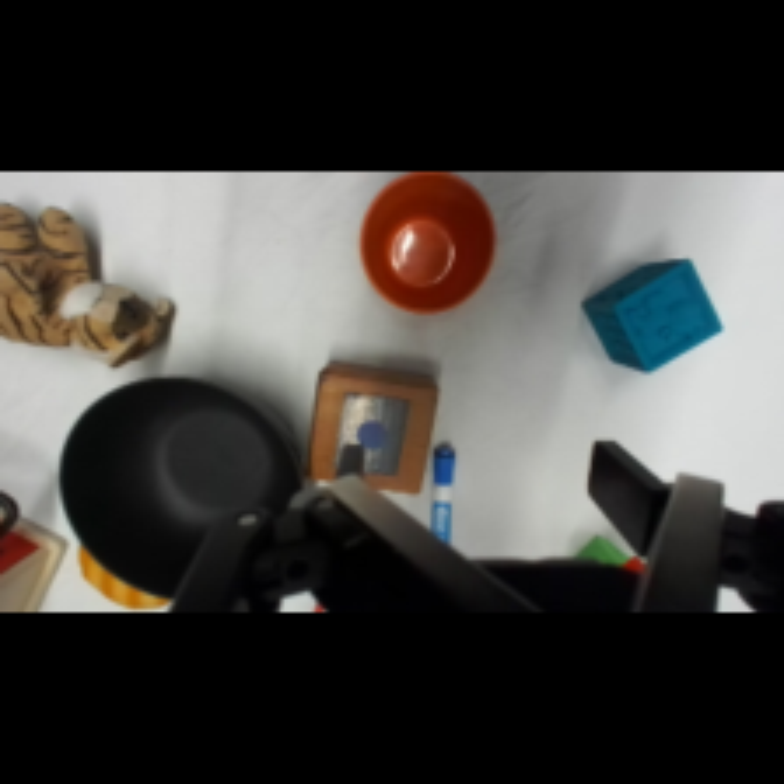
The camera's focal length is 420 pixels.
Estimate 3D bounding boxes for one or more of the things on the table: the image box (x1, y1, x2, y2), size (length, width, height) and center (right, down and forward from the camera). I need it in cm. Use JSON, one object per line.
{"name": "teal cube", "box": [584, 259, 721, 371], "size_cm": [6.1, 6.0, 5.4], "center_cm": [17.9, -5.5, 30.5]}
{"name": "brown wooden box", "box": [308, 364, 438, 494], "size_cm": [9.0, 8.9, 3.8], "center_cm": [-1.4, 2.5, 33.3]}
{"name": "orange bowl", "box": [360, 172, 497, 315], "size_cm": [8.0, 7.8, 7.4], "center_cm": [2.2, -9.5, 28.9]}

